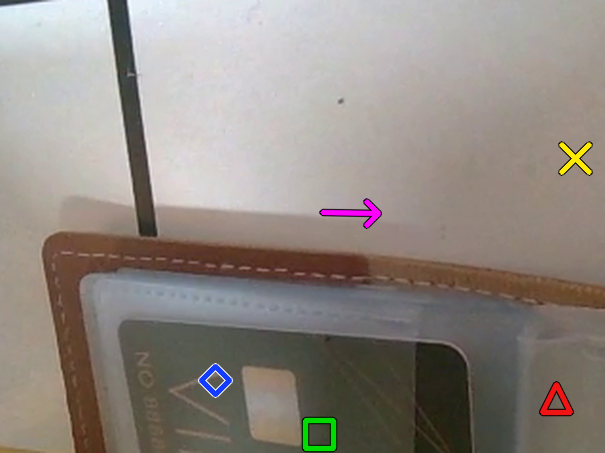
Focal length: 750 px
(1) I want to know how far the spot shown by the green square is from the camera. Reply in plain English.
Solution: Estimated at 3.8 in.
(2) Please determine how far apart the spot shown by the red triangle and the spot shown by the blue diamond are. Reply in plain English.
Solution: It's about 1.8 in.
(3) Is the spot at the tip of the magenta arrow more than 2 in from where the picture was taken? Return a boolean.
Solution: true
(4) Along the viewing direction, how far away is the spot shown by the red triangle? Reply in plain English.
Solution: 3.4 in.
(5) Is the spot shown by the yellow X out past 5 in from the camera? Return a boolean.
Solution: false
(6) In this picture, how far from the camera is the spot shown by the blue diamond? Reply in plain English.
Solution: Its depth is about 4.1 in.
